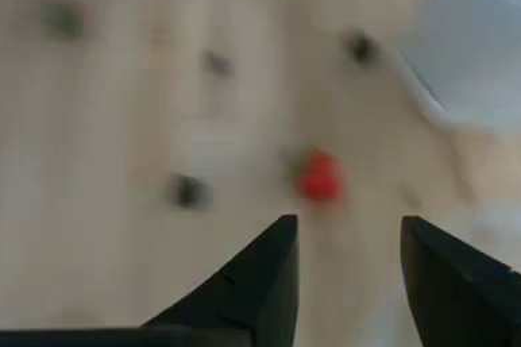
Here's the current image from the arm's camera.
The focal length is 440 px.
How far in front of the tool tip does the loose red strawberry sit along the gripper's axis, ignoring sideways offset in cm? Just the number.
18.3

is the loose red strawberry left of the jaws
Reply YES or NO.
YES

